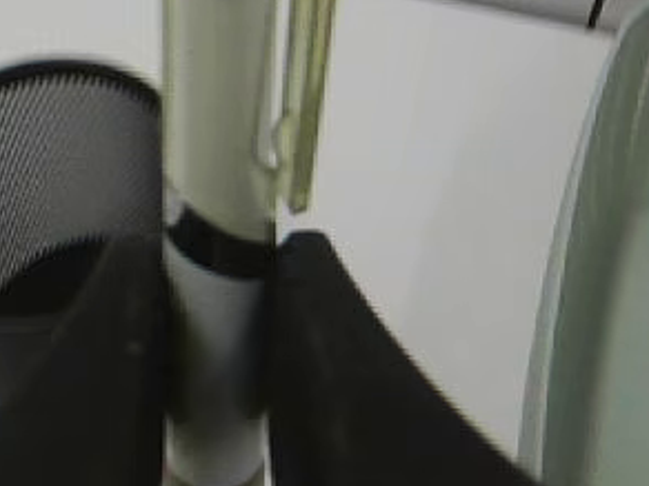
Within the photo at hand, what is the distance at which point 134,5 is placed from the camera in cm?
42.7

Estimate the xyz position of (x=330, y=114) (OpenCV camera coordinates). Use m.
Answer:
(0.002, -0.047, 0.402)

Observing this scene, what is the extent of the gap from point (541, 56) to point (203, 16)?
1.135ft

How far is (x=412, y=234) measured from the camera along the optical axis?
1.246 feet

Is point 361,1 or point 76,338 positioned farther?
point 361,1

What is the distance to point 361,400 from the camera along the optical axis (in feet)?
0.288

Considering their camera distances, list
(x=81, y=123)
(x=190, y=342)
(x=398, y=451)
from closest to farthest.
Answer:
(x=398, y=451)
(x=190, y=342)
(x=81, y=123)

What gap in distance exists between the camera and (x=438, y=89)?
408 millimetres

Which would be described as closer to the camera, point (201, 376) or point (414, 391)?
point (414, 391)

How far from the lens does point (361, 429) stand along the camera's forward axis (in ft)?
0.276

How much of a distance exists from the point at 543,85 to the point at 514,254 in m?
0.073

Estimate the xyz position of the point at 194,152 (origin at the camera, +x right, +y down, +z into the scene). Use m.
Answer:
(-0.012, -0.008, 0.096)

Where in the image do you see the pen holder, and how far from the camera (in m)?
(18, 203), 0.342 m

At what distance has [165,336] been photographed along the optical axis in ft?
0.350

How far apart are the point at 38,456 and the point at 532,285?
0.305 meters

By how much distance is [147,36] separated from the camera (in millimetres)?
418

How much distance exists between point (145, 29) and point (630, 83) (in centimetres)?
18.2

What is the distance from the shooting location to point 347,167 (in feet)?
1.284
